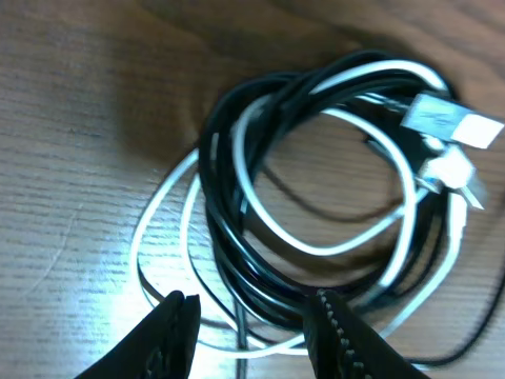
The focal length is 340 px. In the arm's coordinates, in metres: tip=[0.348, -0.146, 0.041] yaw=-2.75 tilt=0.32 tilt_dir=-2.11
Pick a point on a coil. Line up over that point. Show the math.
Coil: pixel (325, 211)
Where the gripper would land: (224, 249)
Error right in the picture ~ 0.047 m
Error up in the picture ~ 0.010 m
Picture right, in the arm's axes = (cos(yaw), sin(yaw)) = (cos(-2.75), sin(-2.75)) = (-0.924, -0.382)
Picture up, in the arm's axes = (-sin(yaw), cos(yaw)) = (0.382, -0.924)
Move = error right * picture right + error up * picture up = 0.047 * (-0.924, -0.382) + 0.010 * (0.382, -0.924) = (-0.040, -0.027) m
Target = tip + move = (0.348, -0.146) + (-0.040, -0.027) = (0.308, -0.173) m
Distance to move = sqrt((-0.040)**2 + (-0.027)**2) = 0.048 m
Lined up before moving (within 0.02 m)? 0.048 >= 0.02, so no
